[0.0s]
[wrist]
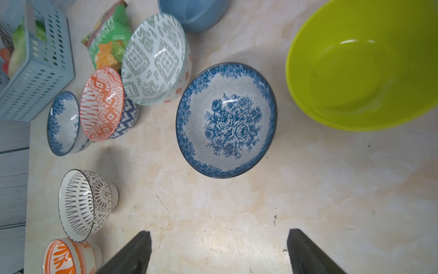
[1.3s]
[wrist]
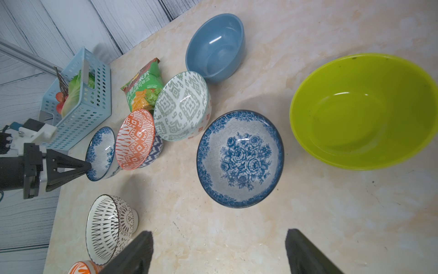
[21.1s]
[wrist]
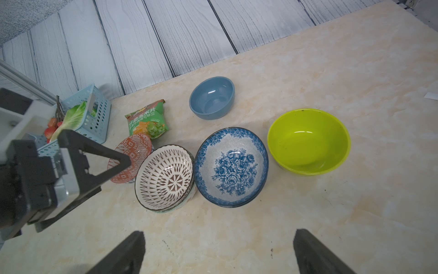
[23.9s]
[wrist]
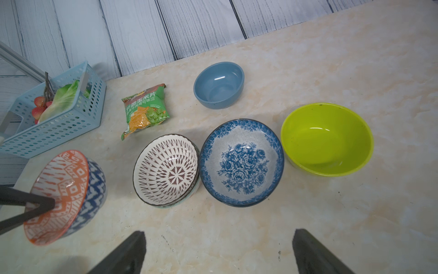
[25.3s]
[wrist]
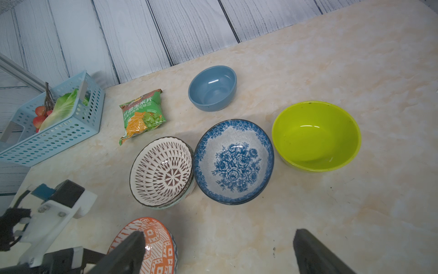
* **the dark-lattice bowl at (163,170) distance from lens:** 28.7cm
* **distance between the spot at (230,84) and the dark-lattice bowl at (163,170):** 22.9cm
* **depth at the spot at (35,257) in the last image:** 15.9cm
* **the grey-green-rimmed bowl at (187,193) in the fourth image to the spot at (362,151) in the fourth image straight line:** 24.5cm
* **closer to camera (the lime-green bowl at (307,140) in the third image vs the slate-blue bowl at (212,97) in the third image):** The lime-green bowl
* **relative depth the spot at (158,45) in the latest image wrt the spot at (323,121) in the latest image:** 22.1cm
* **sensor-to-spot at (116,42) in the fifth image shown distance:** 46.5cm
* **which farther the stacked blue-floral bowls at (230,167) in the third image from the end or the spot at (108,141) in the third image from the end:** The spot at (108,141) in the third image from the end
